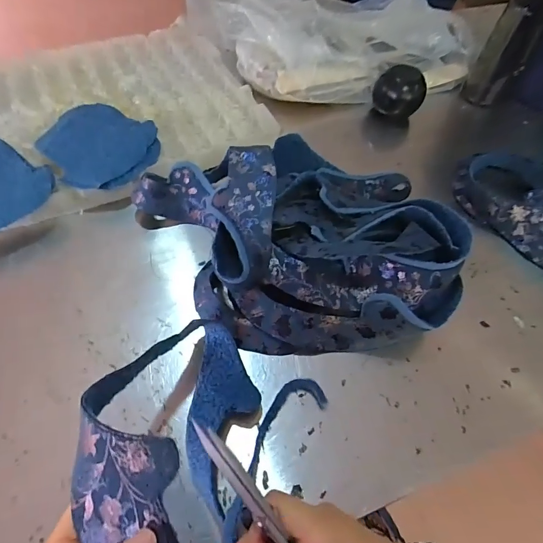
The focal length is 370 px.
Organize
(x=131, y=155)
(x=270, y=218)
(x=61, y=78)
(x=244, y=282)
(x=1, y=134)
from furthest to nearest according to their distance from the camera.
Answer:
1. (x=61, y=78)
2. (x=1, y=134)
3. (x=131, y=155)
4. (x=270, y=218)
5. (x=244, y=282)

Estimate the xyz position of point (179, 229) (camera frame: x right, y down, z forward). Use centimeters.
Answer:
(-12.1, -5.6, 47.7)

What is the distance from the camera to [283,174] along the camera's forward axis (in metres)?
0.51

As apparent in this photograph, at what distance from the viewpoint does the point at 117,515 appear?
19.9 centimetres

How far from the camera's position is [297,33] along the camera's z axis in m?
0.65

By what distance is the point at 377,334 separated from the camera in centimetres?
38.1

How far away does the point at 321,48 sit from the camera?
0.63 meters

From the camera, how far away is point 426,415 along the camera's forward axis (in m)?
0.63

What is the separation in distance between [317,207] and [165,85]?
14.83 inches

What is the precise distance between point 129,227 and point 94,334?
153 mm

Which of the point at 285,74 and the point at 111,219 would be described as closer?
the point at 111,219

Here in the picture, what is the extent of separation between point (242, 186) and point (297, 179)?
0.07m

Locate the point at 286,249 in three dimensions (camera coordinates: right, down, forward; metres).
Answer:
(0.016, -0.024, 0.402)

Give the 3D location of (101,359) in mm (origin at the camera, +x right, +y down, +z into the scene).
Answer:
(-174, 90, 374)

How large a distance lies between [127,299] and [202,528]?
23.6 cm

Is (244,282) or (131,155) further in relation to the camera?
(131,155)

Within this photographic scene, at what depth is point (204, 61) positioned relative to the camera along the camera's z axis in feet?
2.16

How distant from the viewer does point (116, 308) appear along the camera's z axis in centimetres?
40.9

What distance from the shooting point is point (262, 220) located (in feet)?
1.33

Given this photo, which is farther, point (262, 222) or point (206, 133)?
point (206, 133)

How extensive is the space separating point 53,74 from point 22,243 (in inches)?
13.52

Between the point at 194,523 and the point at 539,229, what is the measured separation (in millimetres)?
530

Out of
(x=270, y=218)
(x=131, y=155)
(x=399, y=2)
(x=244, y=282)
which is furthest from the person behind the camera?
(x=399, y=2)
